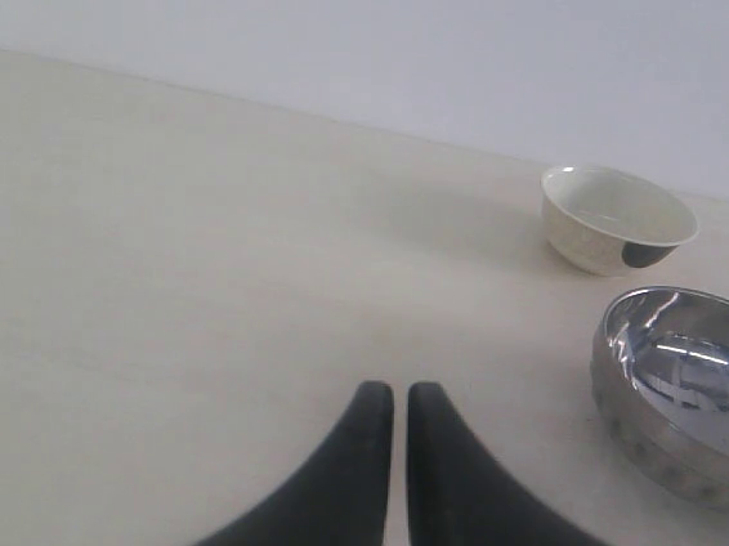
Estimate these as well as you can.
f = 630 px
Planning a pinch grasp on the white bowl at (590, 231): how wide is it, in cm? approx. 11.5 cm
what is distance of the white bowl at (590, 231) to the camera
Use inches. approx. 17.5 in
